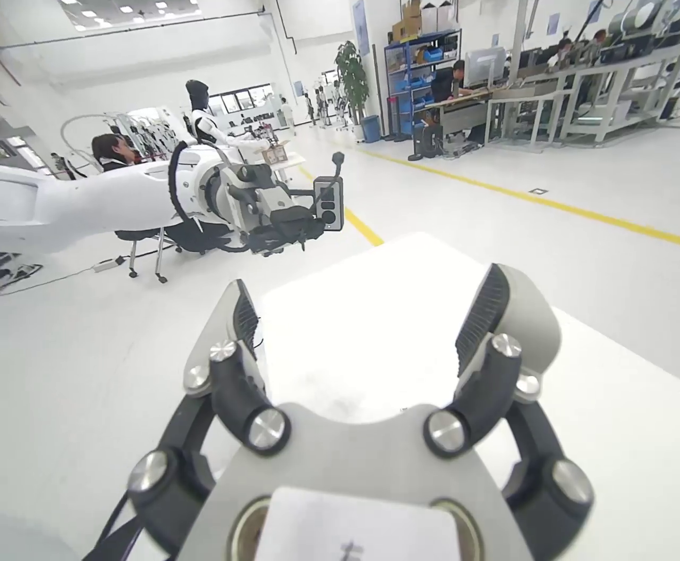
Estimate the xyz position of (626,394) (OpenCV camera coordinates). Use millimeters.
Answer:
(396, 197, 351)

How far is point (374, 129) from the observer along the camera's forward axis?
5161mm

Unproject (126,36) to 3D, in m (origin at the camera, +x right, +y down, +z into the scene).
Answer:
(-4.917, -4.733, 4.922)

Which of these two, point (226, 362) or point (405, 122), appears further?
point (405, 122)

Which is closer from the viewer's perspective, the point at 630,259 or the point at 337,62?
the point at 630,259

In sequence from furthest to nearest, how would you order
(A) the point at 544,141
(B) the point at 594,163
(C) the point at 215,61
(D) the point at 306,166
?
1. (C) the point at 215,61
2. (D) the point at 306,166
3. (A) the point at 544,141
4. (B) the point at 594,163

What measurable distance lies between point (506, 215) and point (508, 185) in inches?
26.21

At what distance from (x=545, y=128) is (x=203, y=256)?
4.568 m

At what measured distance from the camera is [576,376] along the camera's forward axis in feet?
1.258

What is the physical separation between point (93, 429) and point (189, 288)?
109.4 cm

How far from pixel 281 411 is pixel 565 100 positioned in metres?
4.447

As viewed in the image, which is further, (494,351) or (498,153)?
(498,153)

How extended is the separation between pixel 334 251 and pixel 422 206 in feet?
3.583

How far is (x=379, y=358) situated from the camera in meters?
0.476

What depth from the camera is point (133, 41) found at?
4.982 metres

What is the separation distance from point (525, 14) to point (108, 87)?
7.783 m

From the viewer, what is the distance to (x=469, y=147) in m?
3.665

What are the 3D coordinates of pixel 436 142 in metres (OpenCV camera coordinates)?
(1.209, -1.915, 3.754)

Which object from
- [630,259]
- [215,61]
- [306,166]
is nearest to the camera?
[630,259]

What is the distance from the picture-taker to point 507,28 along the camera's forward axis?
390.8 centimetres

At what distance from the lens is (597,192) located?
6.715 feet

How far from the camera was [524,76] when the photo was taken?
11.291ft

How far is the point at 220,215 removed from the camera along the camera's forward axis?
27.3cm
